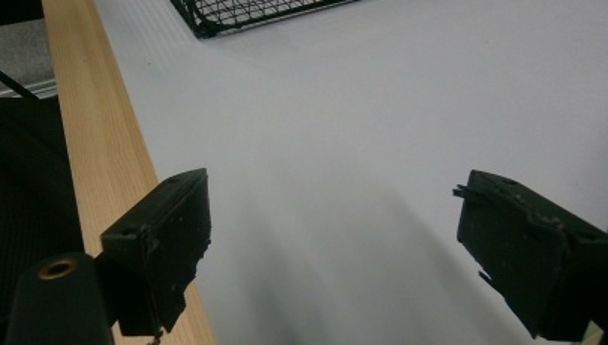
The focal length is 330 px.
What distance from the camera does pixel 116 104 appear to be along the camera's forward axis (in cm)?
24.8

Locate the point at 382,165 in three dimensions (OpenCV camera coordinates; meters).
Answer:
(0.048, -0.004, 0.199)

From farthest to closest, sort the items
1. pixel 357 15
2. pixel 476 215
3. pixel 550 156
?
pixel 357 15
pixel 550 156
pixel 476 215

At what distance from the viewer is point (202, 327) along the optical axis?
156 millimetres

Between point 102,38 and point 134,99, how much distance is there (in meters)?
0.12

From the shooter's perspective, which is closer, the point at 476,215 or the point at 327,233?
the point at 476,215

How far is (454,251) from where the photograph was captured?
16.7 cm

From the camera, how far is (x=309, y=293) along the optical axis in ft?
0.50

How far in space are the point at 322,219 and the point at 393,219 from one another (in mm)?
38

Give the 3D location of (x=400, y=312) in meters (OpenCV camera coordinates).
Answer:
(0.044, 0.064, 0.148)

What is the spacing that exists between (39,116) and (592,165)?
1.291 feet

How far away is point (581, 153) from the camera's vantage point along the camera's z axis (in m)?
0.21

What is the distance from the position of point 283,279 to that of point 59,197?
159mm

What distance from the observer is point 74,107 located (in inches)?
9.64

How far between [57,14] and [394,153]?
348 millimetres

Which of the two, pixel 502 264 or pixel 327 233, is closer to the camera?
pixel 502 264

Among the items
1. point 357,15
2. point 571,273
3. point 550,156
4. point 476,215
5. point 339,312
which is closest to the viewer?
point 571,273

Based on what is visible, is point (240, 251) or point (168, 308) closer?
point (168, 308)

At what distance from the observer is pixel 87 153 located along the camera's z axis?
22.0 cm

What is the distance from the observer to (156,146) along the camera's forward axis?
0.20 m

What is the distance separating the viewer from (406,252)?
0.544 feet

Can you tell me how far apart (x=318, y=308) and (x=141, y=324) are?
9.5 cm

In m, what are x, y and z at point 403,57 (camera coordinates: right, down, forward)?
(0.082, -0.094, 0.267)
